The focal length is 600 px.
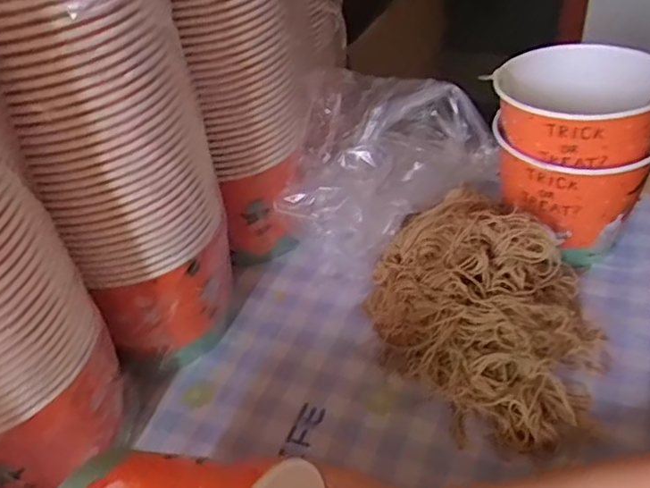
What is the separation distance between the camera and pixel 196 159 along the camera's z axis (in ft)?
1.650

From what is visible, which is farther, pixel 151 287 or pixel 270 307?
pixel 270 307

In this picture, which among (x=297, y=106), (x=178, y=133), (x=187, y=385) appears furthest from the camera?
(x=297, y=106)

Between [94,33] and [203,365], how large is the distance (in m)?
0.339

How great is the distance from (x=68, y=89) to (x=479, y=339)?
0.379 m

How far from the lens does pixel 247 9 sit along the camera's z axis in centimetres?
53.6

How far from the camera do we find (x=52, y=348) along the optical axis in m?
0.411

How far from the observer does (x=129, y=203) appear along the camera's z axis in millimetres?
463

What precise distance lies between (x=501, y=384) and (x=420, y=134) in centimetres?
29.8

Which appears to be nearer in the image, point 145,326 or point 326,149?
point 145,326

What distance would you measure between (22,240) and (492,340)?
377 millimetres

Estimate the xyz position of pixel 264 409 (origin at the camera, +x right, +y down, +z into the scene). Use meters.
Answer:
(-0.056, 0.153, 0.554)

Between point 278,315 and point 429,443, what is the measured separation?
8.41 inches

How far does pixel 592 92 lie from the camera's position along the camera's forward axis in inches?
28.07

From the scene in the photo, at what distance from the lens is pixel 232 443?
52.3cm

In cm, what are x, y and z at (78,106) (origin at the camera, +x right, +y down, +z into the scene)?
(-16.6, -9.2, 40.6)

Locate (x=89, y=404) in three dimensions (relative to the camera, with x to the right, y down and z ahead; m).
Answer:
(-0.183, 0.125, 0.471)

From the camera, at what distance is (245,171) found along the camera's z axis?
0.603 metres

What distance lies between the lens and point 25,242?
38.0 cm

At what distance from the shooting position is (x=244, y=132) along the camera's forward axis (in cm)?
58.5

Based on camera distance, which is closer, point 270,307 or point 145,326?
point 145,326

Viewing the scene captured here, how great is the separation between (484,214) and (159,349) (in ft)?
1.119

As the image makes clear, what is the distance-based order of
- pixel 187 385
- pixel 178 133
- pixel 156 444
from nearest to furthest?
1. pixel 178 133
2. pixel 156 444
3. pixel 187 385
